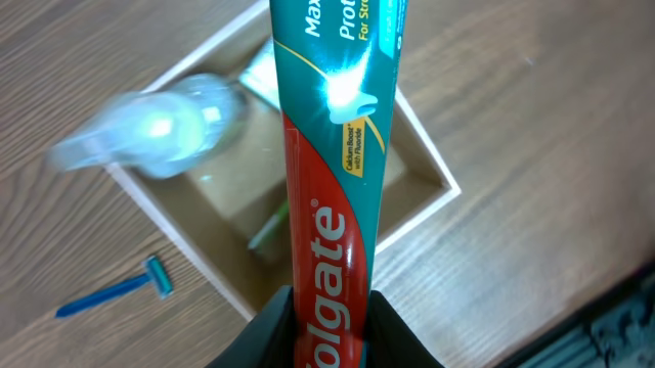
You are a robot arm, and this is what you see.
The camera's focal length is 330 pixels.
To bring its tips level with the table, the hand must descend 0.25 m.
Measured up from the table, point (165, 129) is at 0.16 m.
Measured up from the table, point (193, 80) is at 0.10 m.
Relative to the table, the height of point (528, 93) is 0.00 m.
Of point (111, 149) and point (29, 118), point (29, 118) is lower.
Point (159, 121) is 0.16 m above the table.
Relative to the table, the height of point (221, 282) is 0.10 m.
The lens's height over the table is 0.33 m.
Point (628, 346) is 0.03 m above the table.
